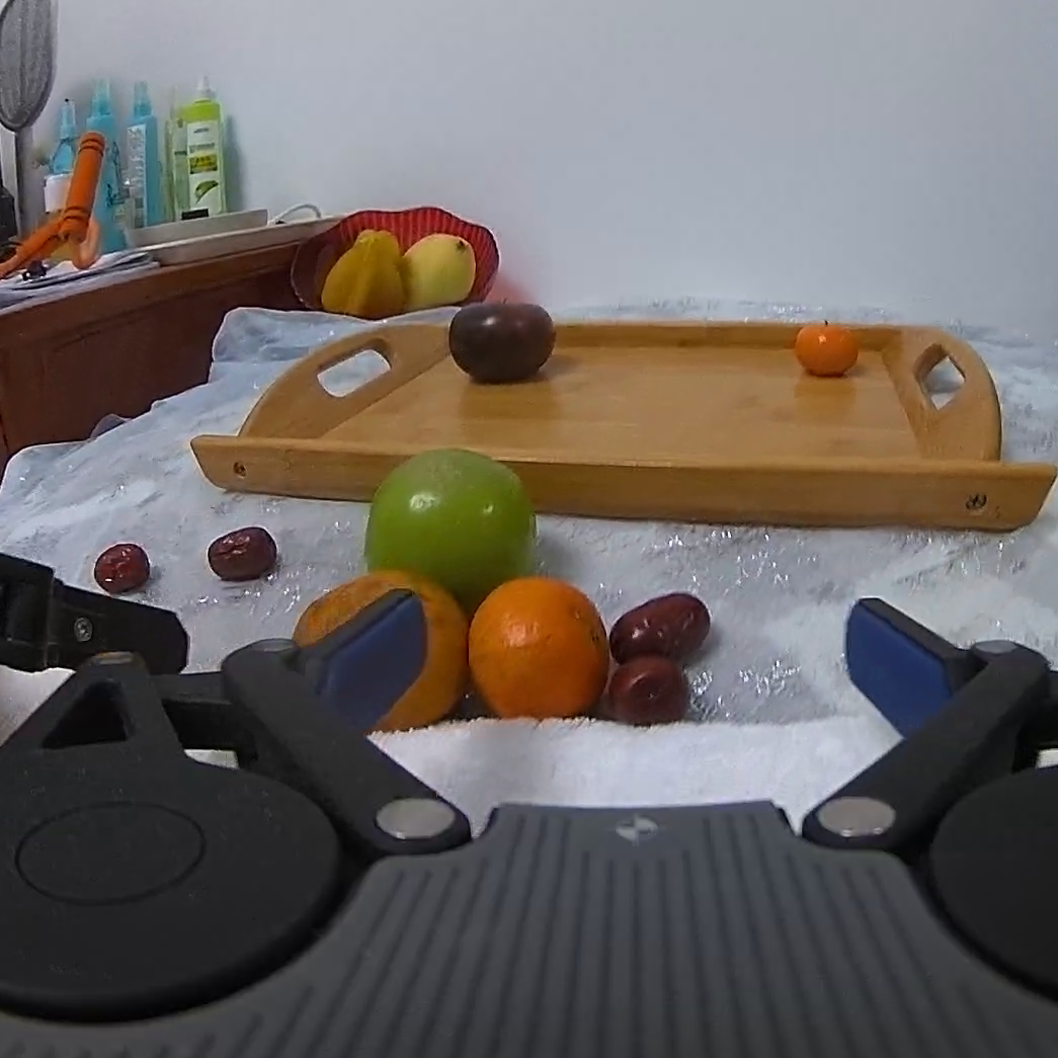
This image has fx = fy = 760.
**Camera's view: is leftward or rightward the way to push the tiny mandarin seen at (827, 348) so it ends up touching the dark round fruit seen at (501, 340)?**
leftward

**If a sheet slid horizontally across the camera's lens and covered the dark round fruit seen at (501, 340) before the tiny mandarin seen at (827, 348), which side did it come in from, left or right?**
left

